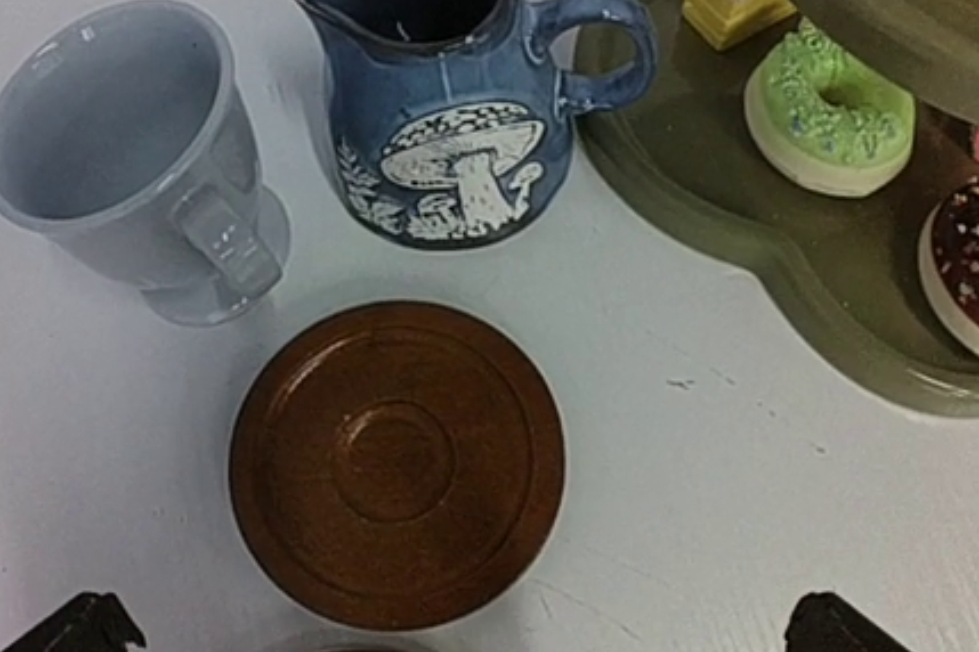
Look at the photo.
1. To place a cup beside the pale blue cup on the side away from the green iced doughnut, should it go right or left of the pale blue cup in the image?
left
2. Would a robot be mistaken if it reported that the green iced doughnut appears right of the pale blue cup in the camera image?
no
